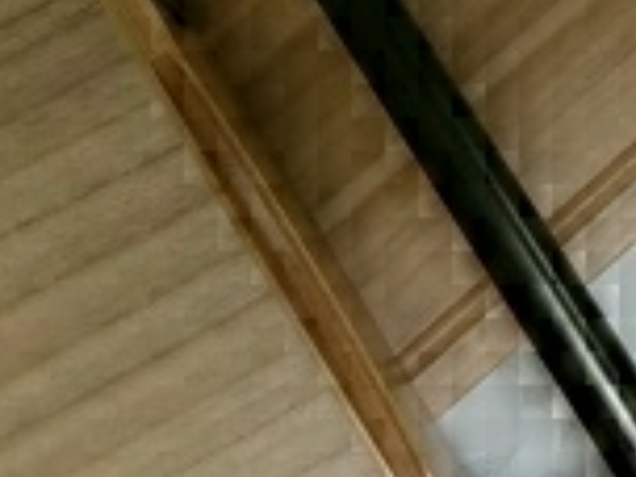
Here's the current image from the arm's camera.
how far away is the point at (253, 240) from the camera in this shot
34.8cm.
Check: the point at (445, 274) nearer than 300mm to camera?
No.
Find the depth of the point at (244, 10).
44.2cm.
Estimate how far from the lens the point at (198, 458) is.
43.1cm.
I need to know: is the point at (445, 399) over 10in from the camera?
Yes.
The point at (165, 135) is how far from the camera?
43.6cm.
